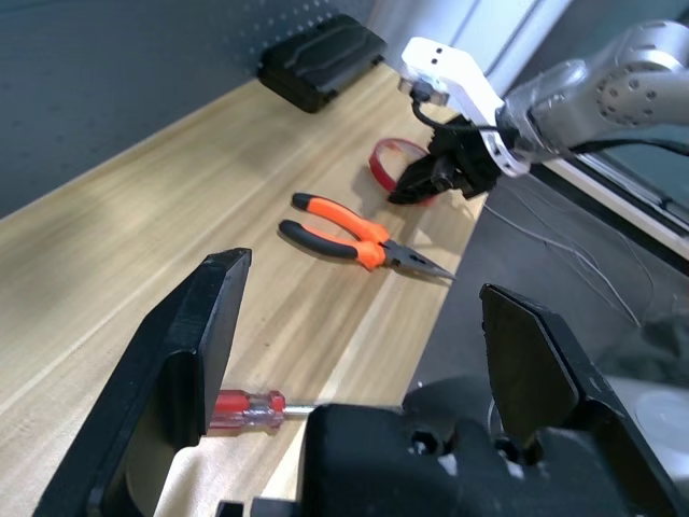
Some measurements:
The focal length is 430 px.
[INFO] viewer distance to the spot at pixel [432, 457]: 6 cm
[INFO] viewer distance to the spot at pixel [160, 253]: 32 cm
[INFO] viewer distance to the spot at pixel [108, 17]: 26 cm
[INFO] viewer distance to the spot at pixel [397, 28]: 85 cm
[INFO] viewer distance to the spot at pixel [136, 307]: 28 cm
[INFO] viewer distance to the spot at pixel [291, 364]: 28 cm
